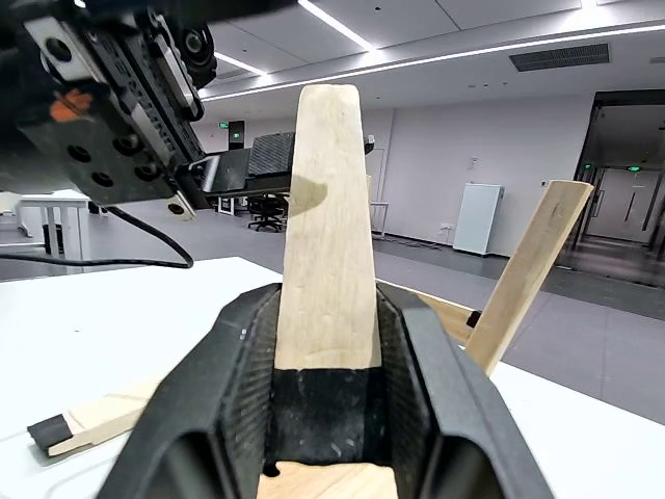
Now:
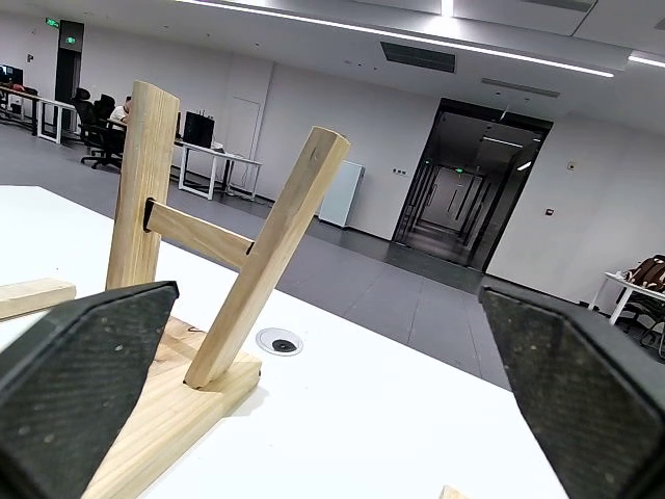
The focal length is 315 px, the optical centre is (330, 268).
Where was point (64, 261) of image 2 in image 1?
hidden
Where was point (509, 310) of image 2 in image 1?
on the gripper
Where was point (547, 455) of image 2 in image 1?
on the gripper
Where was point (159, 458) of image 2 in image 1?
out of view
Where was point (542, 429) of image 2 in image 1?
on the gripper
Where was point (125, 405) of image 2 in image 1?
on the gripper
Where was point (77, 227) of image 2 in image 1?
hidden
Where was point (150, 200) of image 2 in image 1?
hidden
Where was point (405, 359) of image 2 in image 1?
[654, 439]
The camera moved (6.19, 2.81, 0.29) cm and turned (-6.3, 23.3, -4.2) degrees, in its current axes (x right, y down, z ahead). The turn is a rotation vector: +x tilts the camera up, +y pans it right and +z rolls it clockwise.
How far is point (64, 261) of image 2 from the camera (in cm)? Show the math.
Same point in image 1: hidden, so can't triangulate
Depth ≈ 41.5 cm
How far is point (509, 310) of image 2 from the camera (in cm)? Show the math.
Same point in image 1: it moves with the camera, so can't triangulate
Depth ≈ 7.8 cm
